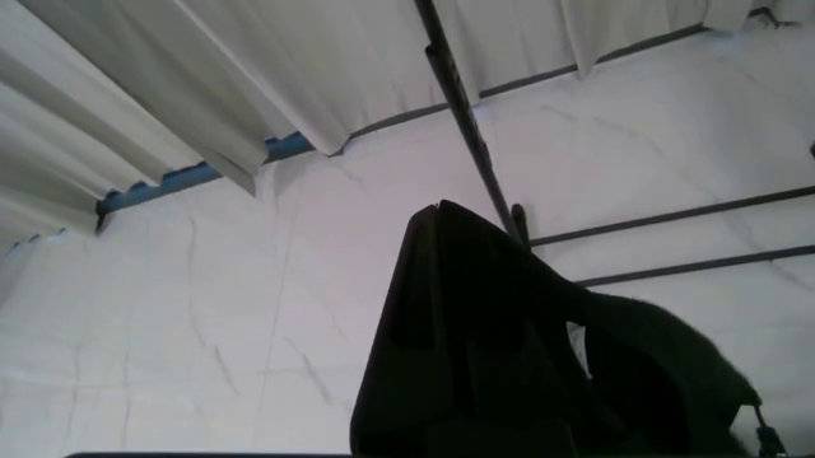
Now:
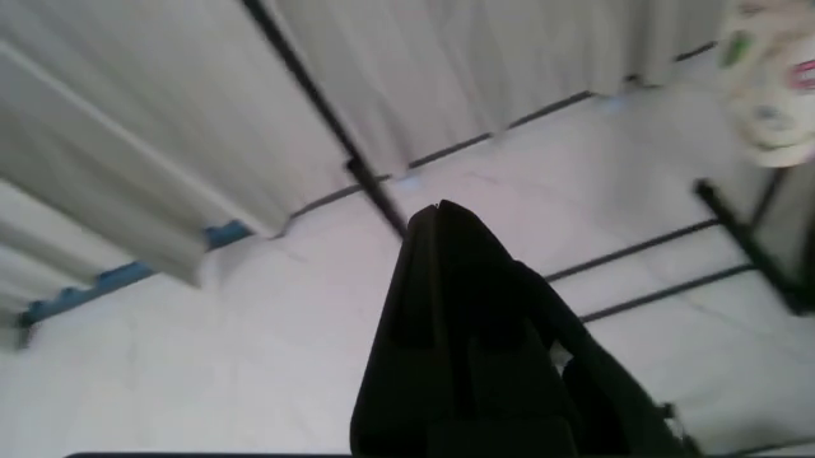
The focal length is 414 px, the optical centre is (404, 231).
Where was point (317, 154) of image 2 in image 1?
[386, 71]
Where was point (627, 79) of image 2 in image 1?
[751, 14]
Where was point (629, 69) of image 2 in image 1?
[760, 2]
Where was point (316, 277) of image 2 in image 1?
[370, 199]
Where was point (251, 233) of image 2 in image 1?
[311, 148]
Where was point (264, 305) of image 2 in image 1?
[316, 220]
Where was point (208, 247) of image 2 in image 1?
[267, 158]
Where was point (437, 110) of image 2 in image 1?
[521, 33]
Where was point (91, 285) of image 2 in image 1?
[157, 183]
